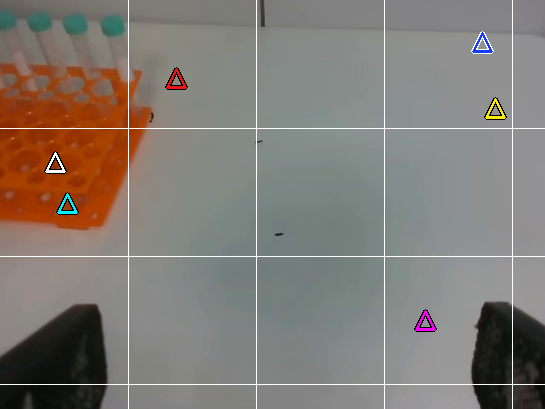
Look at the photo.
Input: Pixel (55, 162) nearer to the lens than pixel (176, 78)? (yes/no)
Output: Yes.
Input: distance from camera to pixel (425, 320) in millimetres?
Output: 403 millimetres.
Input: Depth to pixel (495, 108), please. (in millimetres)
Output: 567 millimetres.
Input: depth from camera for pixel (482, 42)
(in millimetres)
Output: 651 millimetres.
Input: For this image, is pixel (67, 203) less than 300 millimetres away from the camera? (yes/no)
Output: No.
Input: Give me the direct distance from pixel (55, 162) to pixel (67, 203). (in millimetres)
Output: 38 millimetres.
